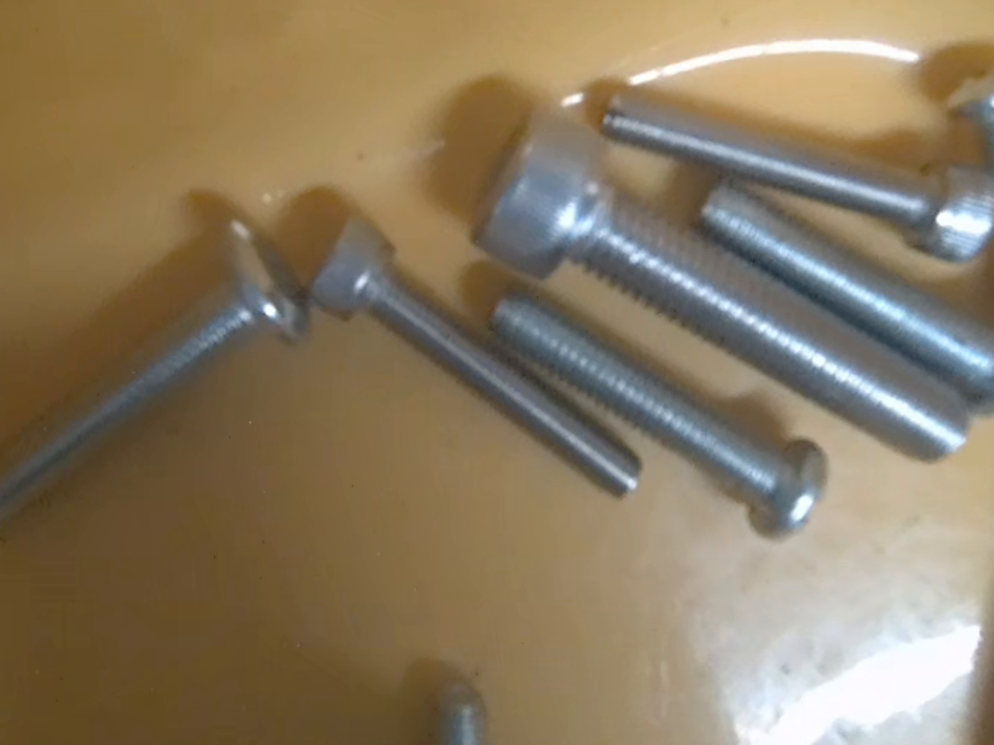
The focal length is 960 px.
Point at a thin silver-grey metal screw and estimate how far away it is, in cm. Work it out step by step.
Pixel: (556, 217)
Edges: (500, 172), (968, 406)
Apparent size = √((968 − 500)² + (406 − 172)²) = 523 px
Real size ≈ 4.9 cm
Distance from the camera = focal length × real size / apparent size = 960 × 4.9 / 523 = 9.0 cm
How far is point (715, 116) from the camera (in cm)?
8.6
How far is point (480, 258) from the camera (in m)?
0.088
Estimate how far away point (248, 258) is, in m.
0.086
